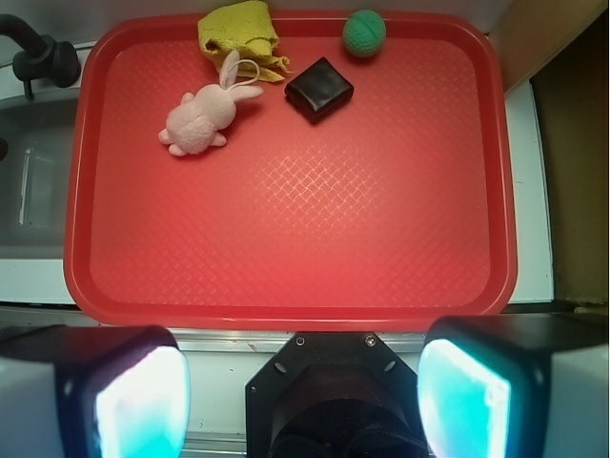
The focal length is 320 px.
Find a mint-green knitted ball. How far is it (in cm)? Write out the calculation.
Pixel: (364, 31)
Edge pixels: (342, 33), (386, 33)
Apparent span = 386 - 342 = 44 px
Physical span ≈ 4.0 cm
Depth = focal length * physical span / apparent span = 320 * 4.0 / 44 = 29.1 cm
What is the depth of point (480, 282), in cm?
27.9
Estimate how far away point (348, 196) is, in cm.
29.0
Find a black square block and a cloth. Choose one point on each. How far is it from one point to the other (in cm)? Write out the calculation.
Black square block: pixel (320, 88), depth ≈ 28.4 cm
Cloth: pixel (238, 33), depth ≈ 28.0 cm
Offset in the image plane ≈ 9.0 cm
Depth offset = 28.4 - 28.0 = 0.4 cm
Total distance = sqrt(offset in the image plane^2 + depth offset^2) = sqrt(9.0^2 + 0.4^2) = 9.0 cm
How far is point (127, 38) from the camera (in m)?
0.309
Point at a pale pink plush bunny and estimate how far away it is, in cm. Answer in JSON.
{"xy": [200, 117], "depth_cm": 27.0}
